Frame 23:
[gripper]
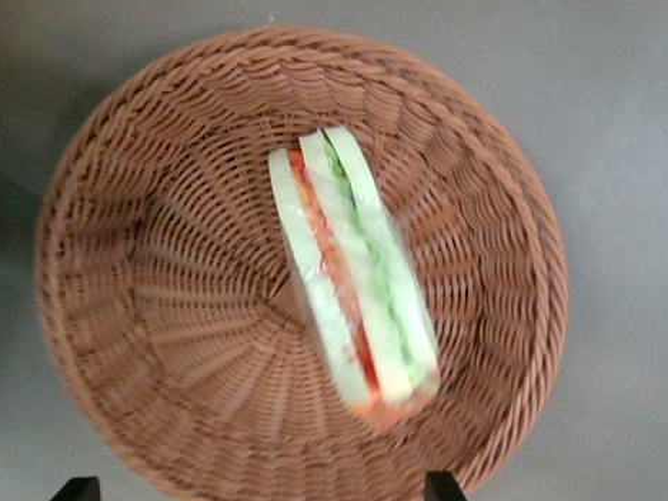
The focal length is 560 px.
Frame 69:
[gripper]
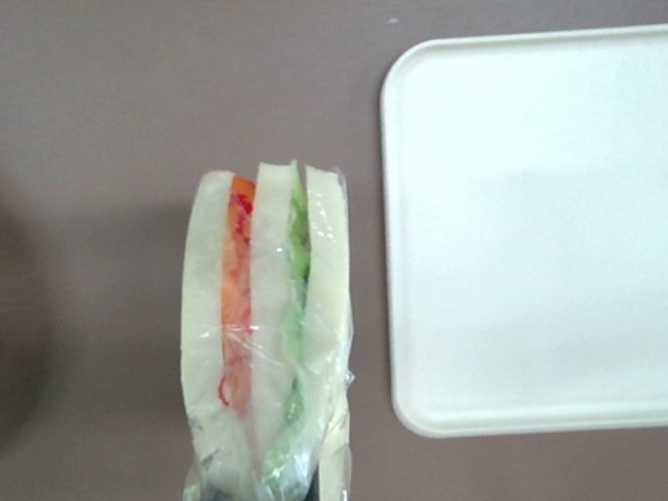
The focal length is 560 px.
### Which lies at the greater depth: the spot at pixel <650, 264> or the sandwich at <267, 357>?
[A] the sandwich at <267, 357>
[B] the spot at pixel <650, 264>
B

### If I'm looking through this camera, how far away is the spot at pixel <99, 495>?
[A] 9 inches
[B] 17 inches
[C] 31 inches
B

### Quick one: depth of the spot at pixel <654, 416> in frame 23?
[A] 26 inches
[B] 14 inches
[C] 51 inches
B

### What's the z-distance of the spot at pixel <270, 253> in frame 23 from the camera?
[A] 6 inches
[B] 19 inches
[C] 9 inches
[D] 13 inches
D

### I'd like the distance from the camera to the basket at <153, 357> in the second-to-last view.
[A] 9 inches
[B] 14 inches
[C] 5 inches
B

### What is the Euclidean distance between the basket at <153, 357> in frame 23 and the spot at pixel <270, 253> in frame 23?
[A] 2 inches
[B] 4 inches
B

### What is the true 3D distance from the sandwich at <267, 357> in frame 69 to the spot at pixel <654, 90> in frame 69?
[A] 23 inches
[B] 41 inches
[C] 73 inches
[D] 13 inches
D

